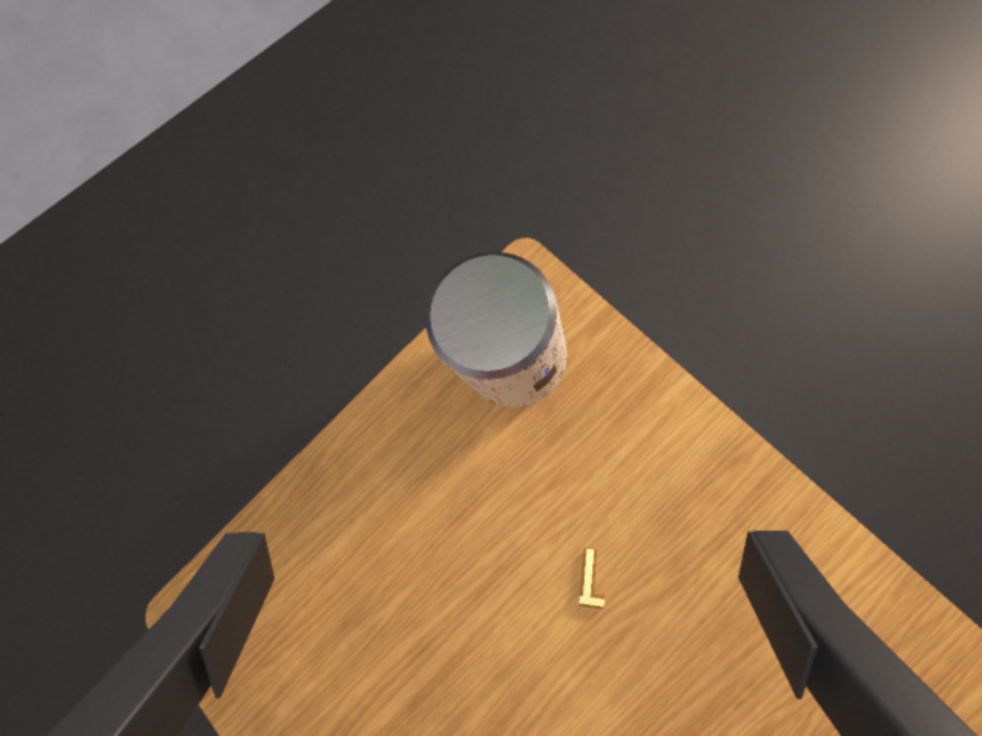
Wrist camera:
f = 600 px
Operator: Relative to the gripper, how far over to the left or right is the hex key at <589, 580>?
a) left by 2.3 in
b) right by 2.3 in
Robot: b) right by 2.3 in
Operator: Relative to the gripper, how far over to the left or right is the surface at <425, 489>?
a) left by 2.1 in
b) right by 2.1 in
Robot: a) left by 2.1 in
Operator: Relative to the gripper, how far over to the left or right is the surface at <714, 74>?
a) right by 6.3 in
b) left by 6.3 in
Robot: a) right by 6.3 in
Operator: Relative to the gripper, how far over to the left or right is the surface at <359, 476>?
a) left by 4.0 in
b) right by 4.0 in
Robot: a) left by 4.0 in
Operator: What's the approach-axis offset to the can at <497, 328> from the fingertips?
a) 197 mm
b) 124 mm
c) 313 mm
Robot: a) 197 mm
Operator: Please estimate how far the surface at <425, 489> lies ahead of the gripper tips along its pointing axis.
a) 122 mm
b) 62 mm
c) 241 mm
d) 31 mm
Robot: c) 241 mm
